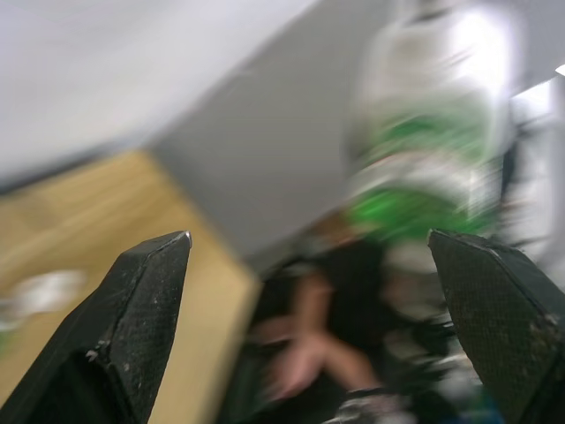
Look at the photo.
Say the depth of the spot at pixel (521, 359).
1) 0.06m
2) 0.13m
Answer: 1
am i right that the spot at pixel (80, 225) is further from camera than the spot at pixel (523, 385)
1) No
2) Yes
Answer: 2
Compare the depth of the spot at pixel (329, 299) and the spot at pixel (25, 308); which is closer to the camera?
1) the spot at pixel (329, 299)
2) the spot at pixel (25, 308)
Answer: 2
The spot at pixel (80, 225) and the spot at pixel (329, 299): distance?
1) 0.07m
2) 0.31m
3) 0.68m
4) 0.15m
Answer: 3
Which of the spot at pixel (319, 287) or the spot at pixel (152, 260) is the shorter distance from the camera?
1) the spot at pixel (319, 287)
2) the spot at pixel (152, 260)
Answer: 2
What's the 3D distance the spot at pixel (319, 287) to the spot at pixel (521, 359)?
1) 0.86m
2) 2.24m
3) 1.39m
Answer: 1
